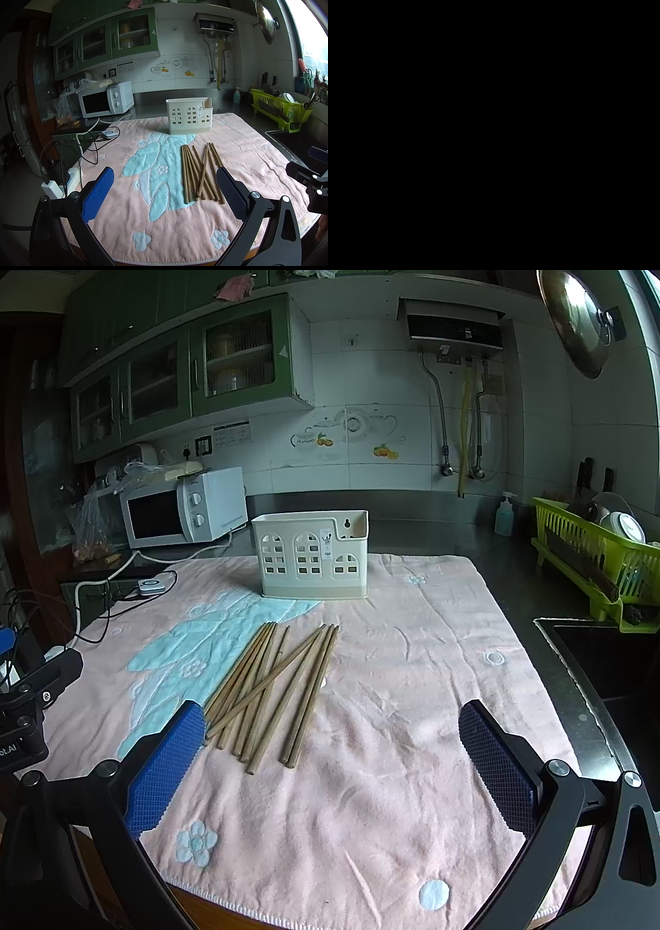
How far away does the cream utensil holder at <189, 117> sit from the point where this was shot? Reply in plain English.
Answer: Estimated at 510 mm.
How far away does the white microwave at <106, 101> sit from the point where this was shot? Reply in plain English.
Answer: Estimated at 919 mm.
How far away does the power strip at <73, 180> sit from the point where this was shot? Reply in plain English.
Answer: Estimated at 276 mm.
How far away does the pink towel at <246, 164> sit from the point where this was shot? Reply in plain English.
Answer: Estimated at 327 mm.
